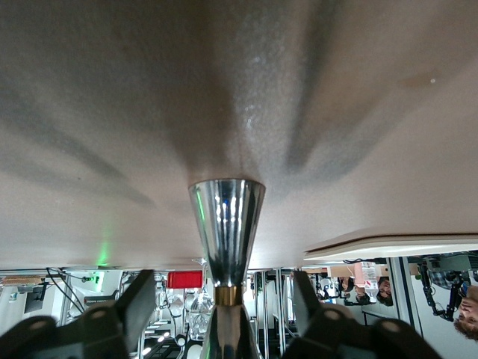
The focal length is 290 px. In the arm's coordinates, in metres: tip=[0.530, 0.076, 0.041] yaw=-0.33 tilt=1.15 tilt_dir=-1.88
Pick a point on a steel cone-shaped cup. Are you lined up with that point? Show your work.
Steel cone-shaped cup: pixel (226, 225)
Going straight down, the gripper lands at: (220, 204)
Offset right in the picture ≈ 0.006 m
Offset up in the picture ≈ 0.042 m, after correcting for the viewing angle (in raw pixels, the point is below the landing spot)
Picture right, in the arm's axes = (cos(yaw), sin(yaw)) = (cos(-0.33), sin(-0.33)) = (0.946, -0.324)
Picture up, in the arm's axes = (-sin(yaw), cos(yaw)) = (0.324, 0.946)
Move = offset right × picture right + offset up × picture up = 0.006 × (0.946, -0.324) + 0.042 × (0.324, 0.946) = (0.019, 0.038) m
Goal = tip + move = (0.530, 0.076) + (0.019, 0.038) = (0.549, 0.114) m
Length of the move = √(0.019² + 0.038²) = 0.042 m
Lined up (within 0.02 m)? 0.042 ≥ 0.02, so no
